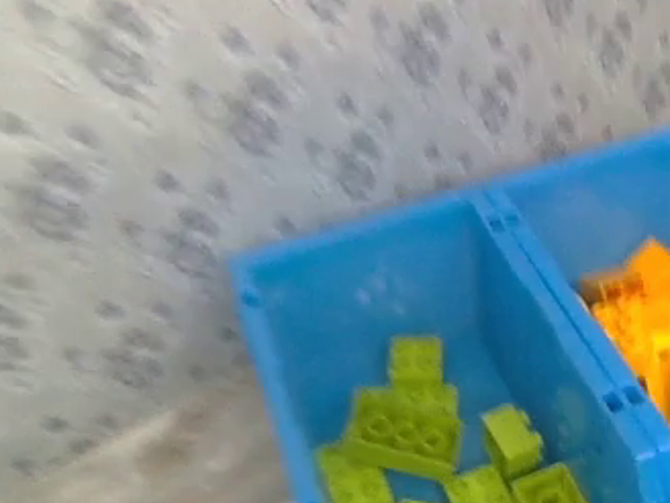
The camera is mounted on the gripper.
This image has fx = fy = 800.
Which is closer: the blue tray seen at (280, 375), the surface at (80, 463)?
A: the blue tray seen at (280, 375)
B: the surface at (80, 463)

A

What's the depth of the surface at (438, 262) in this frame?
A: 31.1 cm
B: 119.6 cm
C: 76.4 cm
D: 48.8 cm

D

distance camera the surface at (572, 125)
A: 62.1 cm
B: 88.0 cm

A

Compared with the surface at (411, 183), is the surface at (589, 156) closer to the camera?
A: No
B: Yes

B

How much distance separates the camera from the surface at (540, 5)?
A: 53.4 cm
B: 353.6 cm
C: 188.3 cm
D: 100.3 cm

A

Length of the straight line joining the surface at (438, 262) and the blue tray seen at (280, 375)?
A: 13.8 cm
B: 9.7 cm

A

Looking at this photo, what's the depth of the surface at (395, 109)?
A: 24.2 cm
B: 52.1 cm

B

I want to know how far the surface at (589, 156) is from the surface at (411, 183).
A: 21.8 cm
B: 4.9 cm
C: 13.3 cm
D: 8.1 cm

C

